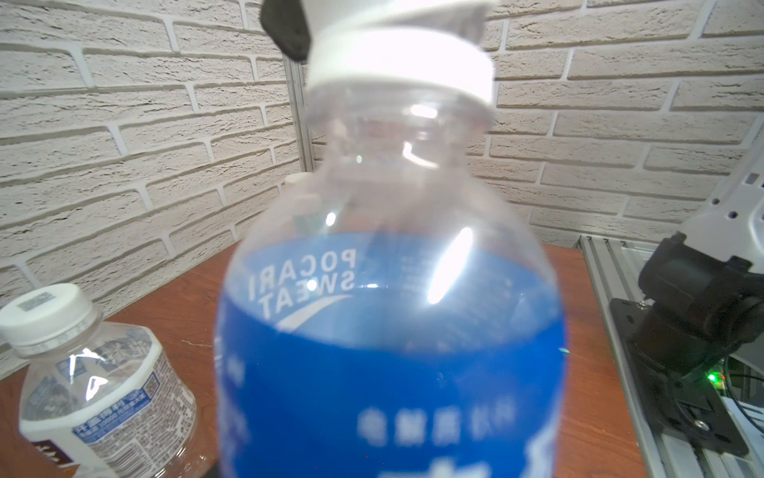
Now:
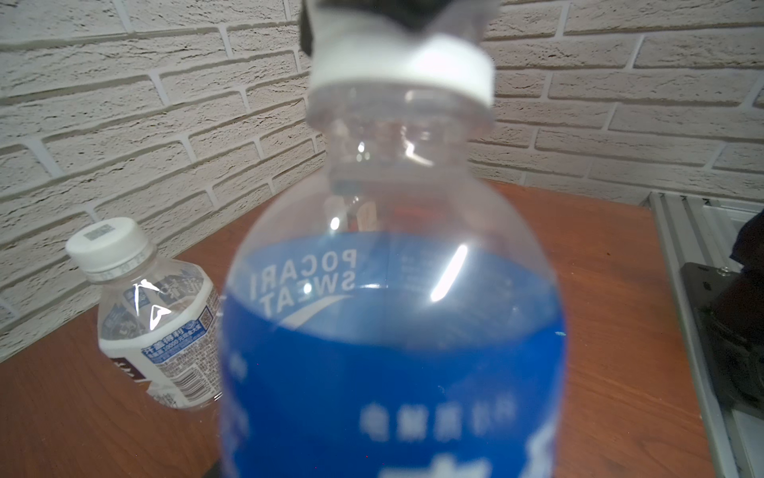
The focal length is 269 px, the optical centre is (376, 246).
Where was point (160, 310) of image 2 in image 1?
[98, 380]
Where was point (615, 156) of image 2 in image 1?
[549, 205]
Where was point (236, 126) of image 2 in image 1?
[198, 175]
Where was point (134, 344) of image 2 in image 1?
[64, 423]
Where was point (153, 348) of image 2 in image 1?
[86, 425]
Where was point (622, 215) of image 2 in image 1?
[560, 256]
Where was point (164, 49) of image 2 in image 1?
[127, 102]
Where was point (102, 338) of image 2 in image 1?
[23, 419]
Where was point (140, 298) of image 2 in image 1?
[76, 368]
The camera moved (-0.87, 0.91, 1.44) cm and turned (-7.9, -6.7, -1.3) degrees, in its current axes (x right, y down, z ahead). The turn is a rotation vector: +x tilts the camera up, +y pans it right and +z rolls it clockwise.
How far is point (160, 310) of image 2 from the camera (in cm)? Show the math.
Match in image 1: (98, 380)
Lens distortion: small, but non-square pixels can throw off triangulation
Estimated depth ≈ 15.2 cm
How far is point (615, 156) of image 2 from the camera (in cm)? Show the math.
Match in image 1: (549, 205)
Lens distortion: small
With the camera's turn undone = (549, 205) rotated by (7.9, 6.7, 1.3) degrees = (606, 165)
Disparity in x = 606 - 615 = -9 px, too small to triangulate
Estimated depth ≈ 51.1 cm
